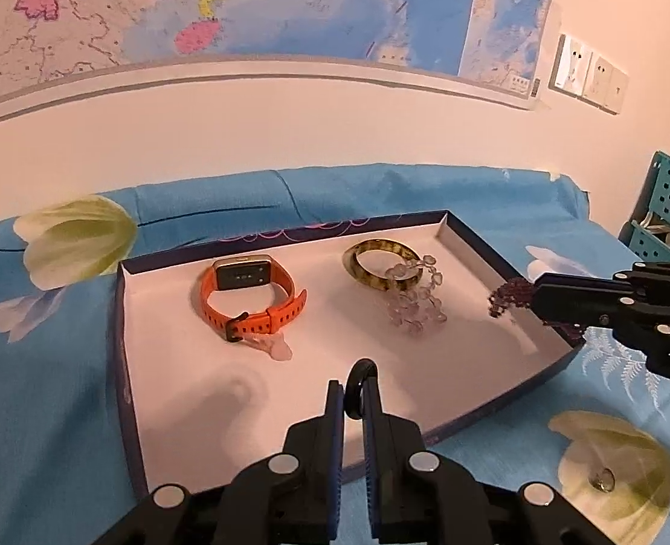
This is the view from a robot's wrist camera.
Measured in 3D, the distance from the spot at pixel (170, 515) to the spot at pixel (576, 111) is 67 cm.
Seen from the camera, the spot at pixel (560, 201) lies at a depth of 53 cm.
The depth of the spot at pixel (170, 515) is 6 cm.
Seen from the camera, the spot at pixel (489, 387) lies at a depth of 23 cm.
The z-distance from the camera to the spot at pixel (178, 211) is 31 cm.
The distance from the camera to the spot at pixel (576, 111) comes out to 47 cm.
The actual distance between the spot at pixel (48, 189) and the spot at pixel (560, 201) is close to 69 cm.
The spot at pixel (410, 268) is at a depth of 30 cm.
